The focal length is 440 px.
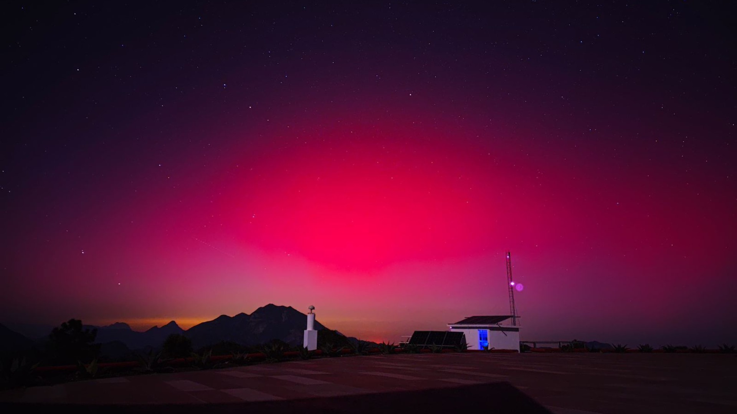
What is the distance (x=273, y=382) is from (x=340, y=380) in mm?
1650

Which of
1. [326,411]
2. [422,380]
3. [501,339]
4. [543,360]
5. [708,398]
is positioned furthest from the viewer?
[501,339]

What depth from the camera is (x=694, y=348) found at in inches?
1112

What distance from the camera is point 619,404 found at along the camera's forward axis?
781 cm

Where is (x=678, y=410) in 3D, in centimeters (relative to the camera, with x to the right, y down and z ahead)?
(512, 336, 730)

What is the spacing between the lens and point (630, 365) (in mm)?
17391

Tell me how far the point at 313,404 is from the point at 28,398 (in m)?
5.27

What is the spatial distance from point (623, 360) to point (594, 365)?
4.67m

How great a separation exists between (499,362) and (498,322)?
20194mm

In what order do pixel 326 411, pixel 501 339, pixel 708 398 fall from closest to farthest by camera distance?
1. pixel 326 411
2. pixel 708 398
3. pixel 501 339

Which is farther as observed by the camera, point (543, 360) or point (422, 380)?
point (543, 360)

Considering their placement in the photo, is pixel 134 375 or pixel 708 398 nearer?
pixel 708 398

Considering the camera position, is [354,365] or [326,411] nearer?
[326,411]

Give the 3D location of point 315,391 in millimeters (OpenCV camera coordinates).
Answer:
(-1086, 3803, 9117)

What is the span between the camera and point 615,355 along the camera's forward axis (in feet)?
81.7

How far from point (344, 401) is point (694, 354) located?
27677 millimetres

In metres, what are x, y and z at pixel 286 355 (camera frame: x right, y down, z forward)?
(-3.35, 6.11, 18.20)

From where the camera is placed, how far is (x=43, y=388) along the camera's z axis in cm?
955

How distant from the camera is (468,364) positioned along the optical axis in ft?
54.4

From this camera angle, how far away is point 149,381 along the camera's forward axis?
36.2ft

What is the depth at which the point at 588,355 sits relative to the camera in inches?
961

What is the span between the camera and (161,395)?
8617mm

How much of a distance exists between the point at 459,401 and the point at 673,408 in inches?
140
